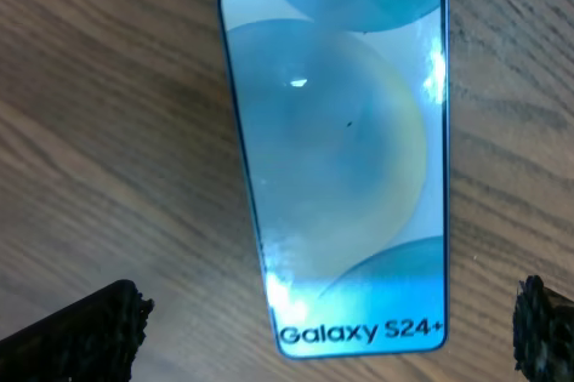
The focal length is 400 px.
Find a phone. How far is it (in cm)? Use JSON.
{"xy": [335, 24], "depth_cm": 13.0}
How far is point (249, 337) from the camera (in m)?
0.181
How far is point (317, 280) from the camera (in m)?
0.161
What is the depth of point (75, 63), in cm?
14.4
